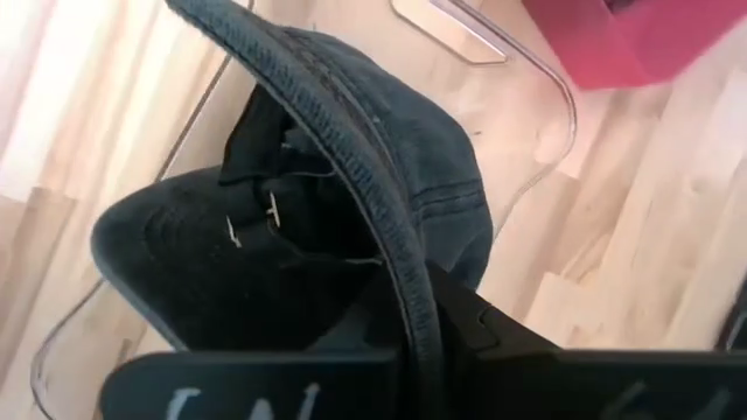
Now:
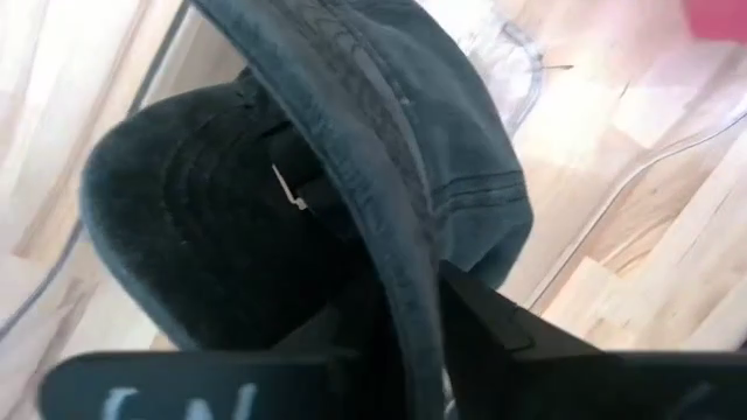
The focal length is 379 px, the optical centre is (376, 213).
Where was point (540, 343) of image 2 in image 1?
on the gripper
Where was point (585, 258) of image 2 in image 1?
[546, 273]
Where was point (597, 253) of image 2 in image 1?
[555, 268]
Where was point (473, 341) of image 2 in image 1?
on the gripper
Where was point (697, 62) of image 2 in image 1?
[589, 109]
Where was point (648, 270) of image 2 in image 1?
[605, 276]
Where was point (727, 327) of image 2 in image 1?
[697, 320]
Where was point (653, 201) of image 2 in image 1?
[589, 217]
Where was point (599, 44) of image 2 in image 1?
[509, 108]
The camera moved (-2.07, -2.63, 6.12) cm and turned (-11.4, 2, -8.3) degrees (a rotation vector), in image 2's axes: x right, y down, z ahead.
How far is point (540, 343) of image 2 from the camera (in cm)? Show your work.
In image 1: it moves with the camera, so can't triangulate
Estimated depth ≈ 6.0 cm
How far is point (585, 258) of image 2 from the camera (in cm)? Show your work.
In image 1: (546, 273)
Lens distortion: small
Without the rotation = (546, 273) rotated by (11.4, -2, 8.3) degrees = (523, 219)
Parallax in x = 523 − 585 = -62 px
Pixels from centre = 523 − 376 = 147 px
Depth = (focal length × move right − pixels from centre × move ahead) / parallax = (379 × (-2.07) − 147 × 6.12) / (-62) = (-784.53 − 899.64) / (-62) = -1684.17 / (-62) = 27.2 cm
